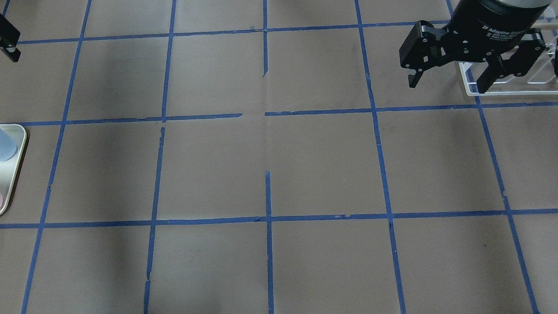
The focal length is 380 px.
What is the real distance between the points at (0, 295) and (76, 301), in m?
0.16
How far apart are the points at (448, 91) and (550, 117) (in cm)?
21.6
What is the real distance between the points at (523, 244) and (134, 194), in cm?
79.0
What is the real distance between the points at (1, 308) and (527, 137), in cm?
113.8
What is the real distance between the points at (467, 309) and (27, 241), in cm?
87.6
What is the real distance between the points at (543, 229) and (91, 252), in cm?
90.2
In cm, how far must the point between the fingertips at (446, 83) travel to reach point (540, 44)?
12.0
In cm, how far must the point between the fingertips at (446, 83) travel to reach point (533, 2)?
18.5
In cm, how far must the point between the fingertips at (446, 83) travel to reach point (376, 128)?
33.8
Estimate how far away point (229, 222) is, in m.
0.78
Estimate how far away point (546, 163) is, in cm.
80.2
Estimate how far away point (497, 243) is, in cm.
74.4
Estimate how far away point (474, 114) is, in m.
0.86
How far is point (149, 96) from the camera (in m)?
0.92
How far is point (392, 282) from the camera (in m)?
0.72
